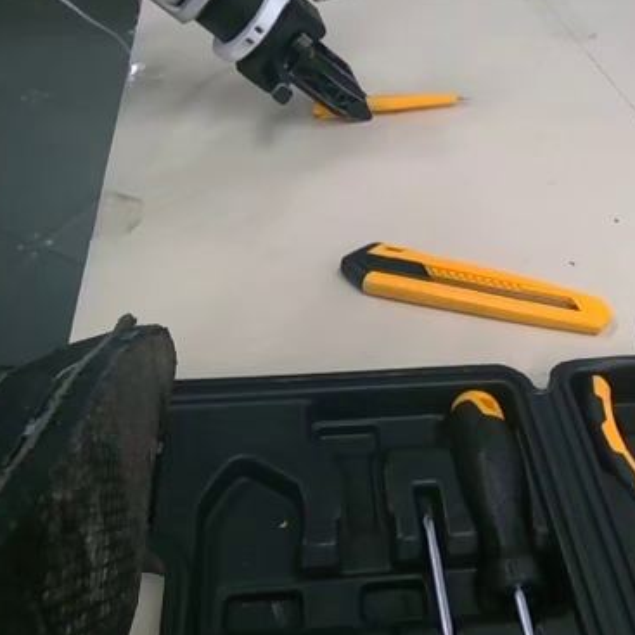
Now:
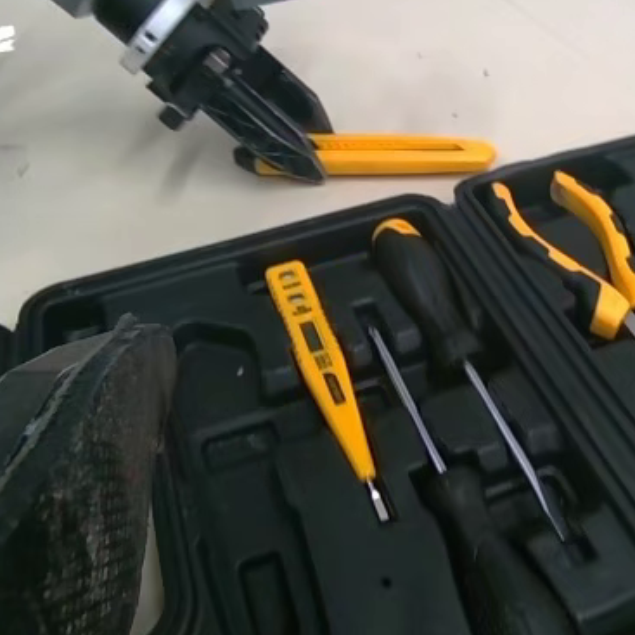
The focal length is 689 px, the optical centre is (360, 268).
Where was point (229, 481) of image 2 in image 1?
out of view
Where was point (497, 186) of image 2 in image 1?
[598, 380]
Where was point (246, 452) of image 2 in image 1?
[266, 625]
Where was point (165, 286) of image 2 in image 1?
[232, 407]
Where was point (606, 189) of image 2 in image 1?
out of view
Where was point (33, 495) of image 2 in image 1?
on the gripper
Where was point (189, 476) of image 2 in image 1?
out of view
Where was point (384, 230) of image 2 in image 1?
[465, 403]
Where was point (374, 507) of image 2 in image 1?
out of view
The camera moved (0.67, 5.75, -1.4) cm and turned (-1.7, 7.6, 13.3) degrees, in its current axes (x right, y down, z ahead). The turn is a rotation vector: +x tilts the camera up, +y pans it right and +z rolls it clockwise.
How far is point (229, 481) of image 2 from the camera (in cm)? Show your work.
Match in image 1: out of view, so can't triangulate
Depth by eye ≈ 24.0 cm
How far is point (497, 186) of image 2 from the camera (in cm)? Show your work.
Match in image 1: (598, 380)
Lens distortion: small
Without the rotation = (598, 380) rotated by (1.7, -7.6, -13.3) degrees = (516, 310)
Shift in y = 310 − 186 = 124 px
Pixels from centre = 310 − 268 = 42 px
Depth = (focal length × move down − pixels from centre × move ahead) ÷ shift = (689 × 5.75 − 42 × (-1.4)) ÷ 124 = (3961.75 − (-58.8)) ÷ 124 = 4020.55 ÷ 124 = 32.4 cm
